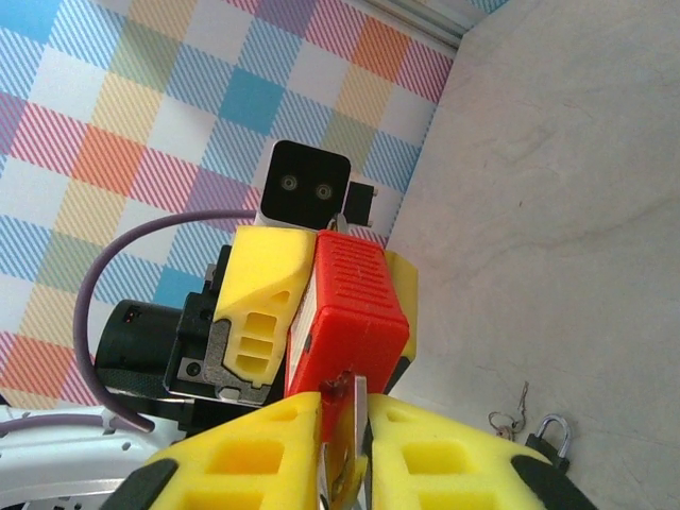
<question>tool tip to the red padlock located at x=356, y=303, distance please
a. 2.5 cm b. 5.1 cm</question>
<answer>a.</answer>
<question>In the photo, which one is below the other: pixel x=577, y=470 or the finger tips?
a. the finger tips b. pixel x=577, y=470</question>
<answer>b.</answer>
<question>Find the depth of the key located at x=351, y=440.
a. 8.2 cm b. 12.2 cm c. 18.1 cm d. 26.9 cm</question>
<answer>a.</answer>
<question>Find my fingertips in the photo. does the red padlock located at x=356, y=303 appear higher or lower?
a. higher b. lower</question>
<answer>a.</answer>
